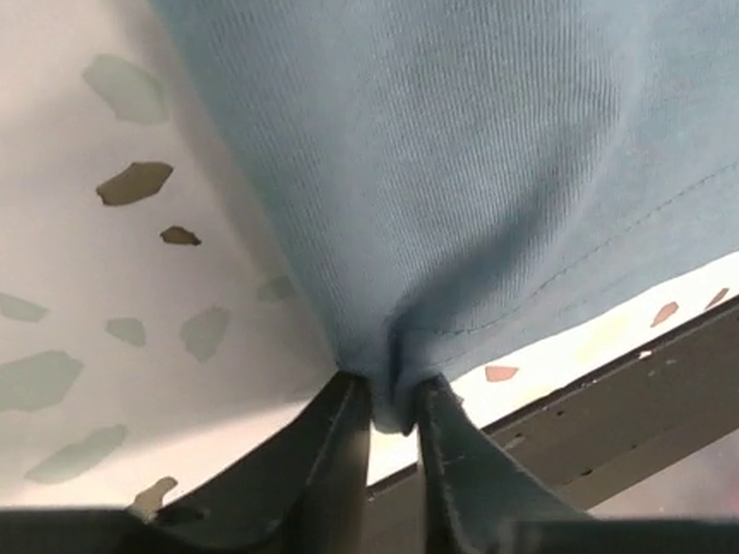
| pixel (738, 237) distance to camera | 16 cm |
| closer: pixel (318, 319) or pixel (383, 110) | Pixel (383, 110) |
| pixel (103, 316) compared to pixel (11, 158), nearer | Pixel (11, 158) |
